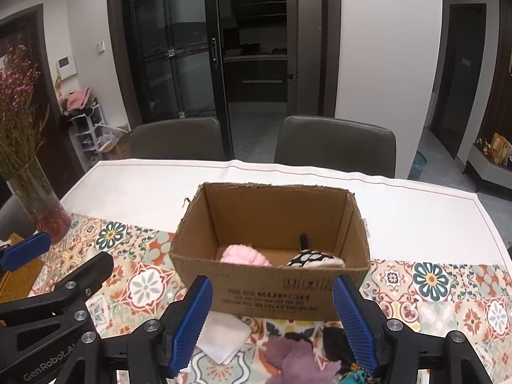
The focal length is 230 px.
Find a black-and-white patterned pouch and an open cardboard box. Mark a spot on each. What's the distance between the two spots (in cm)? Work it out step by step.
Black-and-white patterned pouch: at (314, 260), depth ≈ 34.2 cm
Open cardboard box: at (269, 290), depth ≈ 27.2 cm
Difference in the image plane ≈ 7.1 cm
Depth difference = 34.2 − 27.2 = 7.0 cm
Straight-line distance = √(difference in the image plane² + depth difference²) = √(7.1² + 7.0²) = 10.0 cm
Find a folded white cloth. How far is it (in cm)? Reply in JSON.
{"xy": [223, 337], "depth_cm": 32.2}
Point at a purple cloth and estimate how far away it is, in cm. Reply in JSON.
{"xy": [291, 381], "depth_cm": 24.6}
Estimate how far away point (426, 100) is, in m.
1.057
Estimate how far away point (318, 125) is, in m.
0.657
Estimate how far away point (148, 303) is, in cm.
36.2
